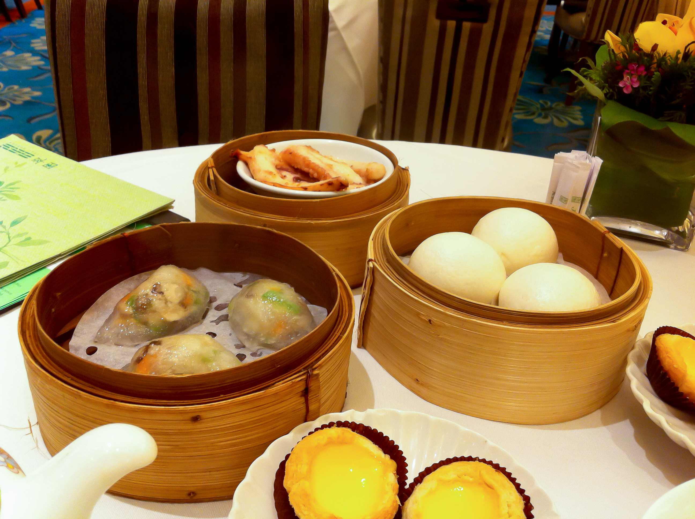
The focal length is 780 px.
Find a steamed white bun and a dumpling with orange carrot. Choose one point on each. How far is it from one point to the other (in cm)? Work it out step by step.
Steamed white bun: at (548, 289), depth ≈ 45.1 cm
Dumpling with orange carrot: at (156, 309), depth ≈ 44.7 cm
Difference across the image ≈ 22.5 cm
Depth difference = 45.1 - 44.7 = 0.4 cm
Distance = √(difference across the image² + depth difference²) = √(22.5² + 0.4²) = 22.5 cm
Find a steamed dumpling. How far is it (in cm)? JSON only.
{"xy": [183, 356], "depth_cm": 40.4}
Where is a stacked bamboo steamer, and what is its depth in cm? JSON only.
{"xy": [188, 404], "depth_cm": 37.0}
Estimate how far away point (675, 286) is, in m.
0.564
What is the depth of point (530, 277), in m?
0.461
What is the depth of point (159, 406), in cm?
36.7
